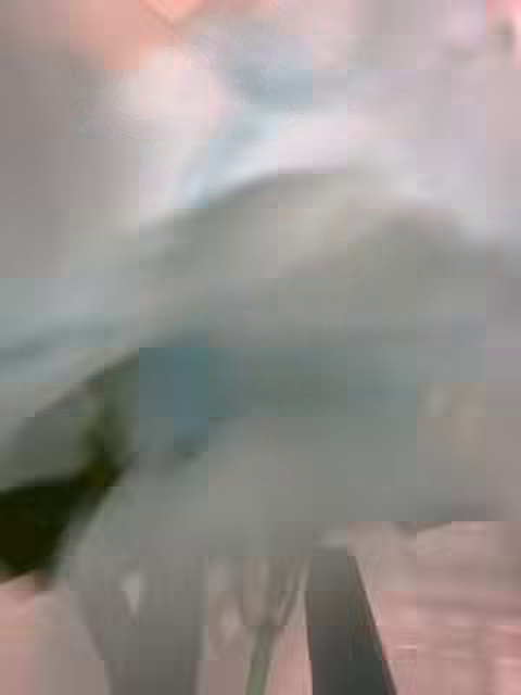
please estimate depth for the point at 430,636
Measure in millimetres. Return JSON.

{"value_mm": 241}

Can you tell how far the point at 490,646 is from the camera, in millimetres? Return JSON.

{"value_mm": 226}

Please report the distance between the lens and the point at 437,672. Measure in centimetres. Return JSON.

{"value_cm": 22.4}

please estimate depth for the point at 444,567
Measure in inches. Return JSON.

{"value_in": 9.4}

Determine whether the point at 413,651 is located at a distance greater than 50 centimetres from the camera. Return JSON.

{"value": false}

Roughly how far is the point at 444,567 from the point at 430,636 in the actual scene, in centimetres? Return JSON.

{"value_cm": 4.2}

